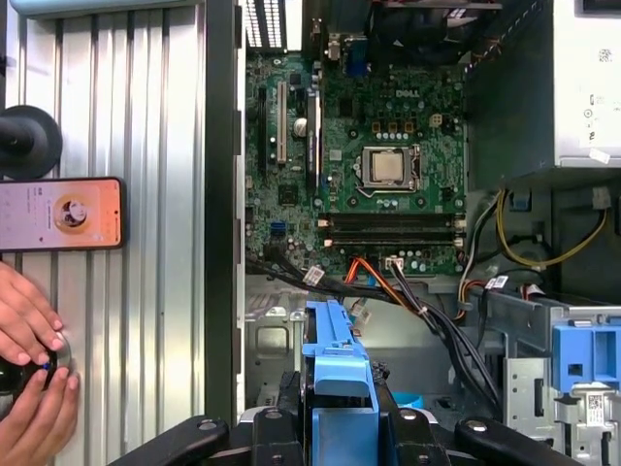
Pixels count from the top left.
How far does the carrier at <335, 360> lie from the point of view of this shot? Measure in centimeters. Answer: The camera is 12.7 centimeters from the carrier at <335, 360>.
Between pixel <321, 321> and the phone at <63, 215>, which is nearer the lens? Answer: Pixel <321, 321>, by the look of it.
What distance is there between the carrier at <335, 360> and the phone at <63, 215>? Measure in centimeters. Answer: Close to 40.4 centimeters.
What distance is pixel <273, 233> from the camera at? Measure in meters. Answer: Estimated at 0.409 meters.
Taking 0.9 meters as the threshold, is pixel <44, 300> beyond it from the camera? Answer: No
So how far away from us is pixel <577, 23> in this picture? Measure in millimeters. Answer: It's 288 millimeters away.
